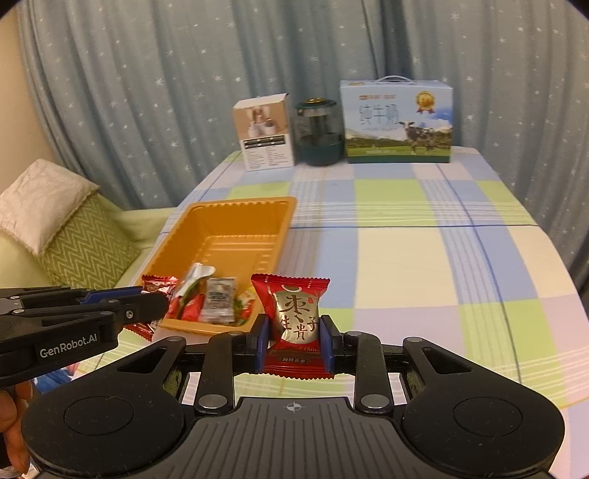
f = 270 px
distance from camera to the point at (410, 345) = 8.3 centimetres
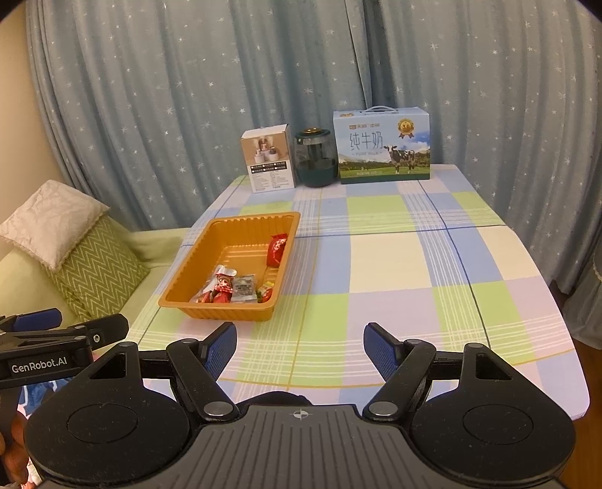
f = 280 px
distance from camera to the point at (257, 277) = 54.9 centimetres
